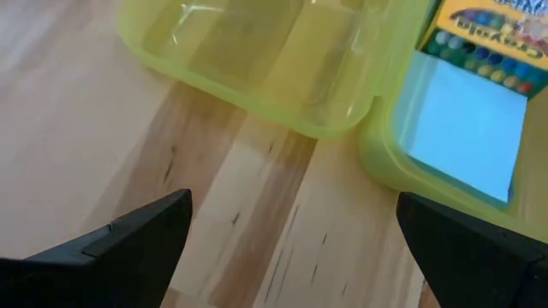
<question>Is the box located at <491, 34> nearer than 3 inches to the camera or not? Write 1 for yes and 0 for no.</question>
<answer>0</answer>
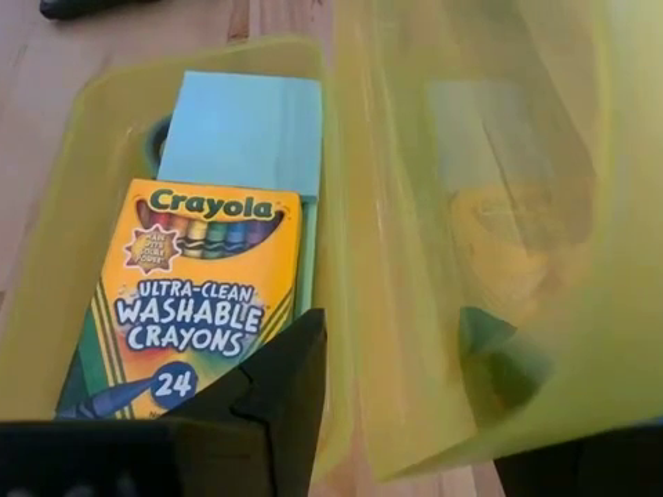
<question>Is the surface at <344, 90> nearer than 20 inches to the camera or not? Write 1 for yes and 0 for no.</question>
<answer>1</answer>
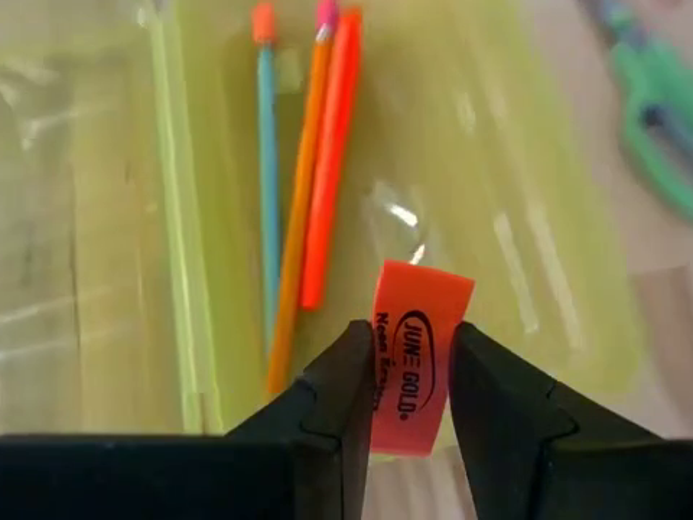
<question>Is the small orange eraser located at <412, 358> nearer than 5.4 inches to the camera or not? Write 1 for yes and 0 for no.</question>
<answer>1</answer>
